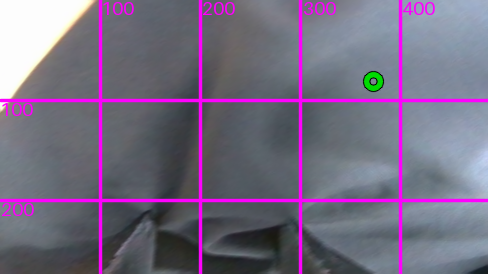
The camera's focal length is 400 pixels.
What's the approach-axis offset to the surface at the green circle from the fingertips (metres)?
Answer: 0.010 m
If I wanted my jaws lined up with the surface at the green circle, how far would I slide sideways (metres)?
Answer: Right 0.044 m
